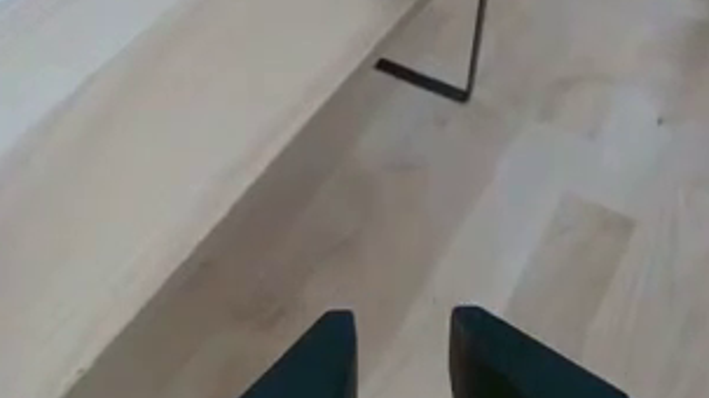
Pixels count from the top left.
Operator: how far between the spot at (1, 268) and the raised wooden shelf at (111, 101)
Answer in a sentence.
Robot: It's about 9.5 centimeters.
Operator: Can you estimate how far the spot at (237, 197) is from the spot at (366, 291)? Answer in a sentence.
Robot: The distance is about 16.3 centimeters.
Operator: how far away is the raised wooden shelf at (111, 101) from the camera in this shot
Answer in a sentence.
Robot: The camera is 34.8 centimeters from the raised wooden shelf at (111, 101).
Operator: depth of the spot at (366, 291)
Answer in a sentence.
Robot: The depth is 45.6 centimeters.
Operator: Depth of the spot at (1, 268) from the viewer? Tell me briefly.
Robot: Estimated at 29.2 centimeters.
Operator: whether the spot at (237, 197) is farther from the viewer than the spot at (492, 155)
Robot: No
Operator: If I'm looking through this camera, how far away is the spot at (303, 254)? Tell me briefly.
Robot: 47.2 centimeters or so.
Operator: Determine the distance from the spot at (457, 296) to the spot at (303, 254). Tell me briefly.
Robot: 9.8 centimeters or so.
